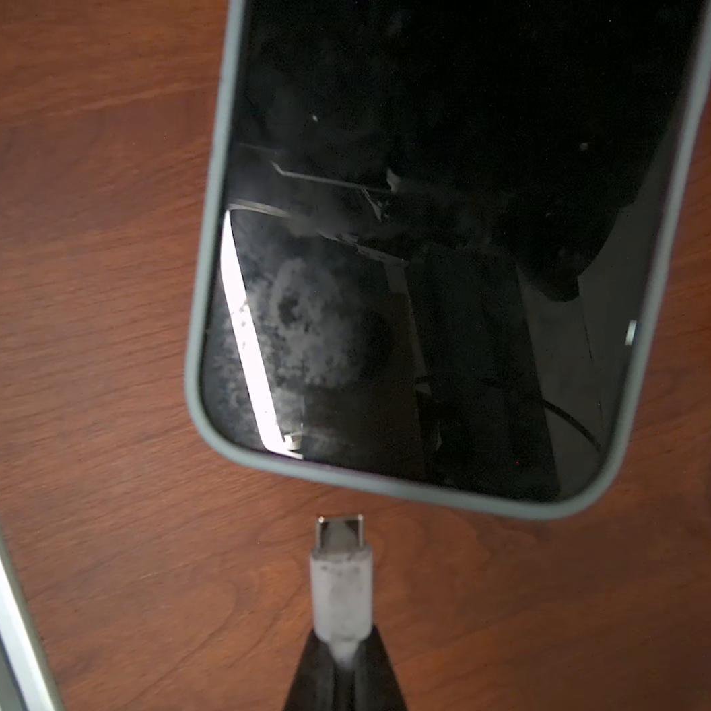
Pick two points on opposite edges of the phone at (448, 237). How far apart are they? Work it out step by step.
True size ~ 7.5 cm
Endpoints: (206, 207), (666, 265)
Apparent size = sqrt((666 - 206)**2 + (265 - 207)**2) = 464 px
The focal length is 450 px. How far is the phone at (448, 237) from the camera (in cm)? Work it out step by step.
Distance = focal length * true size / apparent size = 450 * 7.5 / 464 = 7.3 cm
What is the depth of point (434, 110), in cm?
7.3
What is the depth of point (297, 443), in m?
0.077
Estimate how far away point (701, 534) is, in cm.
22.0
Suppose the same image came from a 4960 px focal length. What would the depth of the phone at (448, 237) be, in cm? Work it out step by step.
Distance = focal length * true size / apparent size = 4960 * 7.5 / 464 = 80.2 cm
